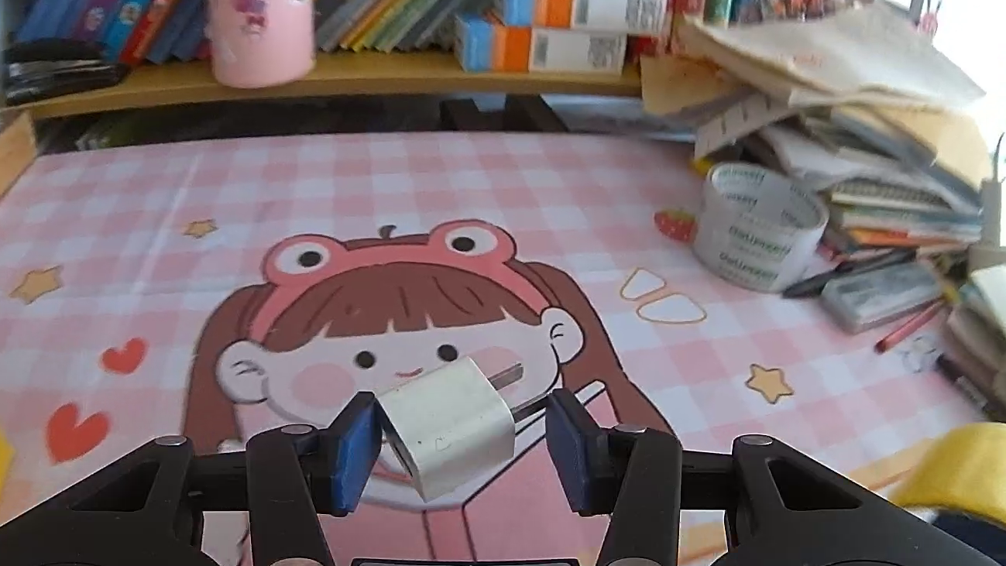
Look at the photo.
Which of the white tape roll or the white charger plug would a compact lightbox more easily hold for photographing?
the white charger plug

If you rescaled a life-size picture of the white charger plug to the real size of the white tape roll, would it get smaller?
no

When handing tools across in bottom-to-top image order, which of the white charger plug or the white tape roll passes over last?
the white tape roll

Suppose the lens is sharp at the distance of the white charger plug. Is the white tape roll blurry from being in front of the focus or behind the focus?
behind the focus

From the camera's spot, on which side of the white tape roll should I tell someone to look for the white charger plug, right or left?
left

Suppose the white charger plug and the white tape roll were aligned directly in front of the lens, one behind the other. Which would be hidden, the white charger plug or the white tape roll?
the white tape roll

